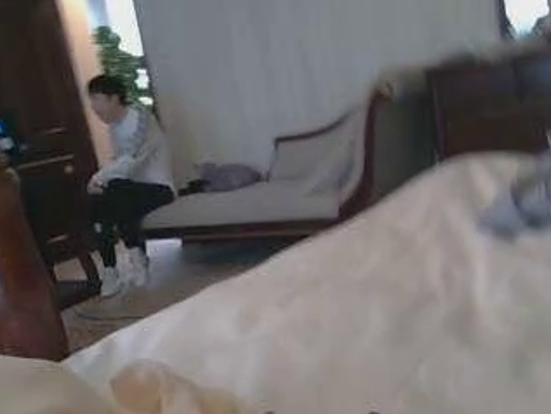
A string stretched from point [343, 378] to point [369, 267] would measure 14 inches.
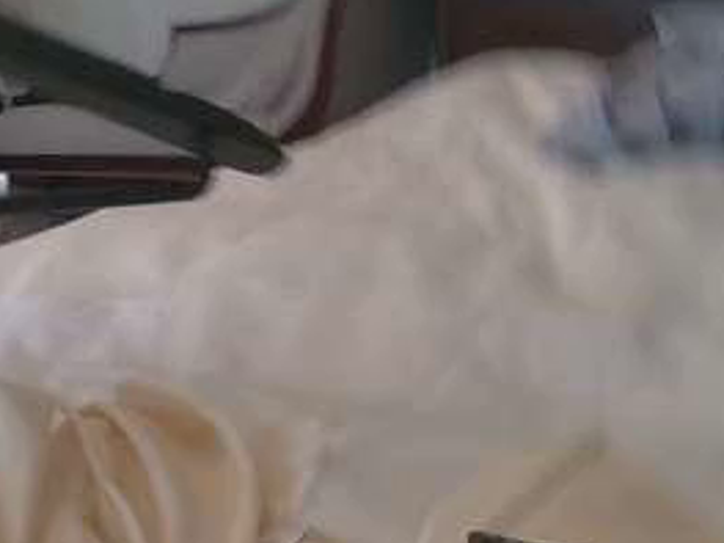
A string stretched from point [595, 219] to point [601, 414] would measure 12 inches.
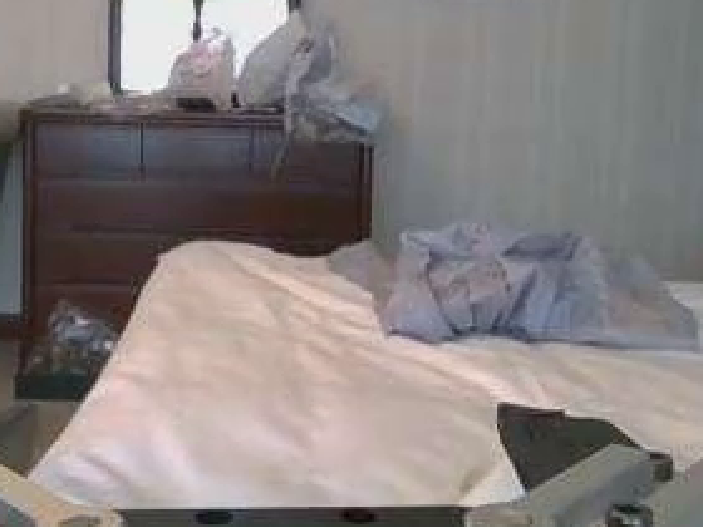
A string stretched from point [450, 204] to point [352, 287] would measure 92 inches.
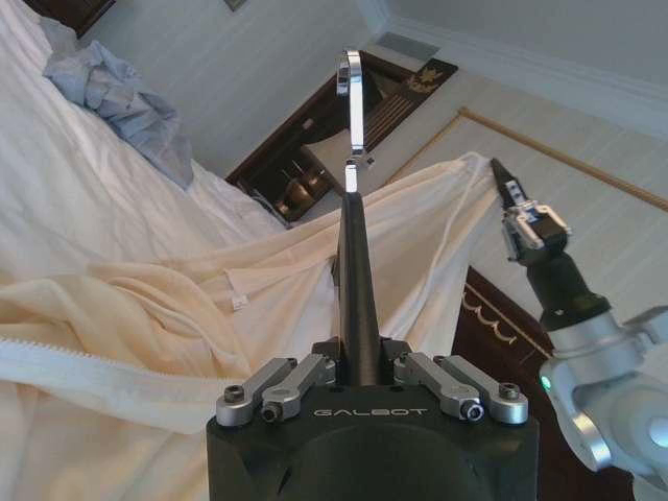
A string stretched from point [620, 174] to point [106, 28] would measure 132 inches.
